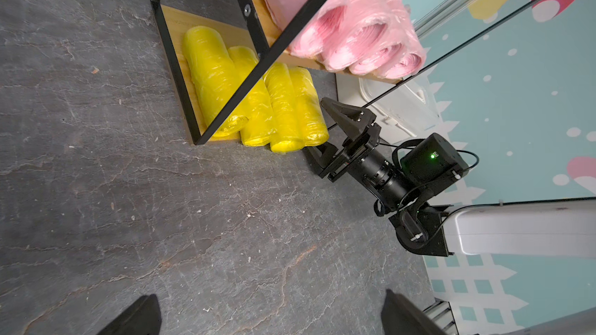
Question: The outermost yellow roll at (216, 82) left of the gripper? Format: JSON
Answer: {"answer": true}

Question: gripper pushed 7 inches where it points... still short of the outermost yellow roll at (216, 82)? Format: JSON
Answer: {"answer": true}

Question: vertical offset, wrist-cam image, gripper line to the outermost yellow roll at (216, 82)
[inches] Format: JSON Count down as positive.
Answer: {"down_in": -2.2}

